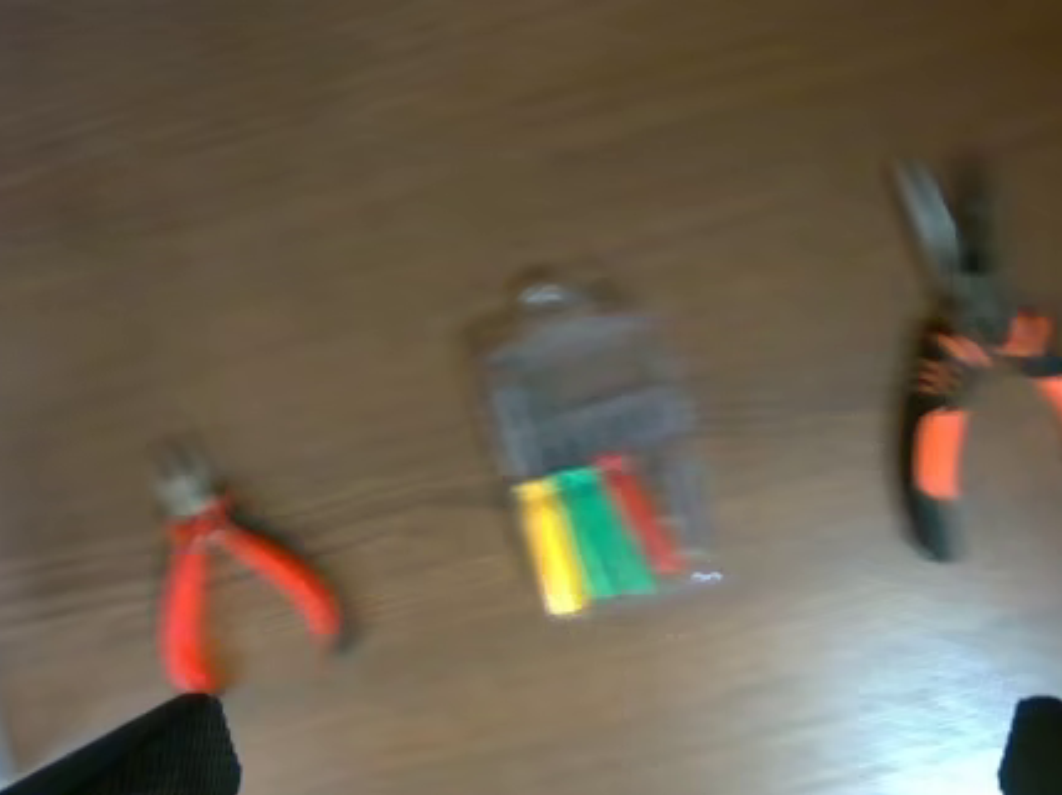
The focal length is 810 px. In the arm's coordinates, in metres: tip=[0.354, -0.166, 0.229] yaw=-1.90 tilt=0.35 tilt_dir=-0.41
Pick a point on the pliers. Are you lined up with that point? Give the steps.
Pliers: pixel (981, 333)
Going straight down, the gripper lands at: (600, 486)
Offset right in the picture ~ 0.155 m
Offset up in the picture ~ 0.062 m
Picture right, in the arm's axes = (cos(yaw), sin(yaw)) = (cos(-1.90), sin(-1.90)) = (-0.323, -0.946)
Picture up, in the arm's axes = (-sin(yaw), cos(yaw)) = (0.946, -0.323)
Move = offset right * picture right + offset up * picture up = 0.155 * (-0.323, -0.946) + 0.062 * (0.946, -0.323) = (0.009, -0.167) m
Target = tip + move = (0.354, -0.166) + (0.009, -0.167) = (0.363, -0.333) m
Distance to move = sqrt(0.009**2 + (-0.167)**2) = 0.167 m
Lined up (within 0.02 m)? 0.167 >= 0.02, so no
